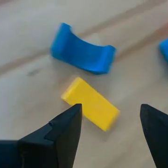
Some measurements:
* **distance camera to the surface at x=161, y=102:** 205 mm
* **spatial distance the surface at x=139, y=49 to the yellow block at x=89, y=103:** 103 mm
* **the surface at x=89, y=133 depth (from camera):** 181 mm
* **farthest of the yellow block at x=89, y=103 and the surface at x=156, y=117:** the yellow block at x=89, y=103
* **the surface at x=0, y=10 camera range:** 165 mm
* **depth to the surface at x=126, y=55:** 195 mm
* **dist the surface at x=126, y=55 to the surface at x=156, y=117:** 130 mm
* **true distance the surface at x=161, y=102 to the surface at x=113, y=148:** 93 mm
